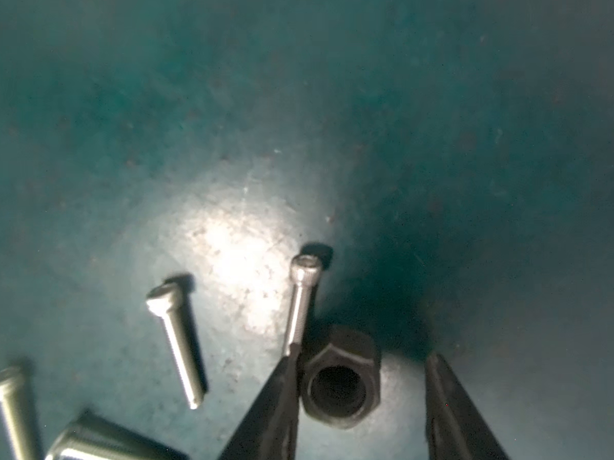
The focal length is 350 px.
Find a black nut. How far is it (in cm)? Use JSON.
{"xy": [340, 374], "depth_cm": 9.9}
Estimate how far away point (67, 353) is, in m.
0.106
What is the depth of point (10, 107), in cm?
9.5
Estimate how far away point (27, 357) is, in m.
0.107
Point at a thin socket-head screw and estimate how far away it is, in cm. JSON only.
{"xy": [165, 299], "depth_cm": 9.6}
